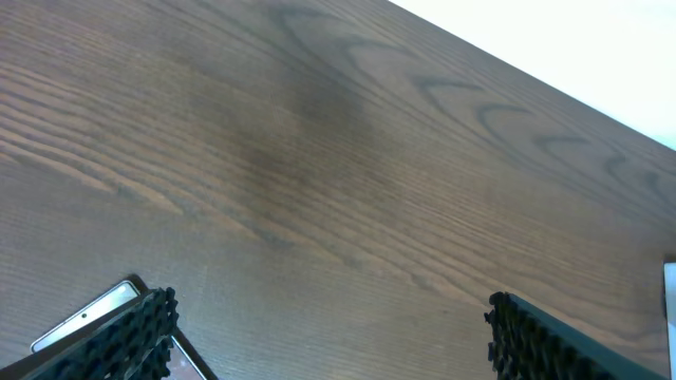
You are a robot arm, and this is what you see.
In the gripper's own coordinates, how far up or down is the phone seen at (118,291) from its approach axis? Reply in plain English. For the arm to point straight at the phone seen at (118,291), its up/down shift in the end effector's frame is 12.6 cm down.
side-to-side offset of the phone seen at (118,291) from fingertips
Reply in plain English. With respect to the gripper tips, the lateral displacement of the phone seen at (118,291) is 18.2 cm left.
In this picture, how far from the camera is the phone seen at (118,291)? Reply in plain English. The camera's distance to the phone seen at (118,291) comes out to 28.0 cm.
